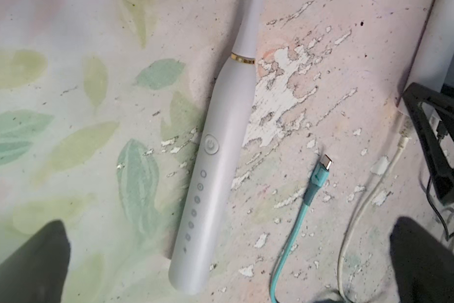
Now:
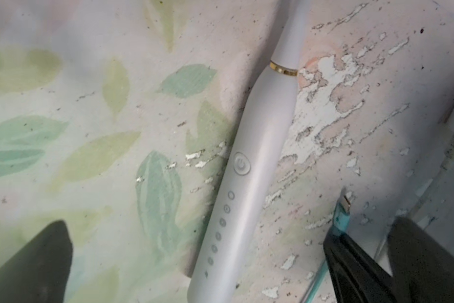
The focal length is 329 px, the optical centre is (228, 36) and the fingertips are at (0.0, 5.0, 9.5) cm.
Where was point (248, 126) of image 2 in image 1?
[215, 112]
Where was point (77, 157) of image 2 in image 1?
[62, 148]
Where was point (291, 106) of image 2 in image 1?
[251, 92]
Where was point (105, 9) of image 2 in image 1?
[84, 12]
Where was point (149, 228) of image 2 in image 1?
[130, 212]
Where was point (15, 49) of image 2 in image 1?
[5, 50]
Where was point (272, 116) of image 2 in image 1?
[235, 101]
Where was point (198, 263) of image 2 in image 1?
[177, 244]
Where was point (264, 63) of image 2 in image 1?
[226, 55]
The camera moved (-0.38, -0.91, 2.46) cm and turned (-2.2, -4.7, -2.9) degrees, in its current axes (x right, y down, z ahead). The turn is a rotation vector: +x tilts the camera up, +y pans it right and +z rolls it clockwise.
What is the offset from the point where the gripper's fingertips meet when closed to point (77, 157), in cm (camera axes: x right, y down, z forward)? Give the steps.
Match in image 1: (62, 148)
Lens distortion: small
Corrected for the turn = (62, 148) rotated by (2.2, 4.7, 2.9) degrees = (91, 123)
Disparity in y = 123 - 157 = -34 px
Pixels from centre = 123 - 36 = 87 px
Depth = (focal length · move down - pixels from centre · move ahead) / disparity = (329 · (-0.91) - 87 · 2.46) / (-34) = (-299.39 - 214.02) / (-34) = -513.41 / (-34) = 15.1 cm
Right of the camera ≈ -6.9 cm
Down from the camera ≈ 5.2 cm
Offset = (right, down, depth) - fingertips = (-6.9, 5.2, 15.1) - (0.0, 5.0, 9.5) = (-6.9, 0.2, 5.6) cm
Would closing now pinch that exact spot? no
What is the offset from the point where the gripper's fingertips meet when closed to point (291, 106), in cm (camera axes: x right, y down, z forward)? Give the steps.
Match in image 1: (251, 92)
Lens distortion: small
Corrected for the turn = (251, 92) rotated by (2.2, 4.7, 2.9) degrees = (276, 81)
Disparity in y = 81 - 106 = -25 px
Pixels from centre = 81 - 36 = 45 px
Depth = (focal length · move down - pixels from centre · move ahead) / disparity = (329 · (-0.91) - 45 · 2.46) / (-25) = (-299.39 - 110.7) / (-25) = -410.09 / (-25) = 16.4 cm
Right of the camera ≈ 3.1 cm
Down from the camera ≈ 3.3 cm
Offset = (right, down, depth) - fingertips = (3.1, 3.3, 16.4) - (0.0, 5.0, 9.5) = (3.1, -1.7, 6.9) cm
Would closing now pinch that exact spot? no
